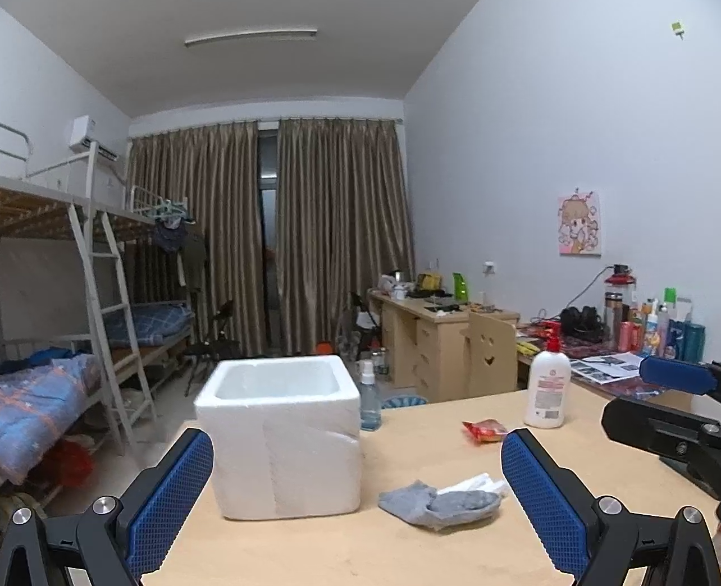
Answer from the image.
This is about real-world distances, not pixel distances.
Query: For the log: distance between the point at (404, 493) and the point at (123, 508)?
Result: 38.0 cm
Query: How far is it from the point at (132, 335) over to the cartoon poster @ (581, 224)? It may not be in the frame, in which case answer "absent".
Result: 248.7 cm
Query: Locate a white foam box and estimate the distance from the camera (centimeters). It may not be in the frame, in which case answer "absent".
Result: (284, 440), 33.3 cm
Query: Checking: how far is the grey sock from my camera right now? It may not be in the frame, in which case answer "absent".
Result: 34.1 cm
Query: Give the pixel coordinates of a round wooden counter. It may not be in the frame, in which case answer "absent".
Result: absent
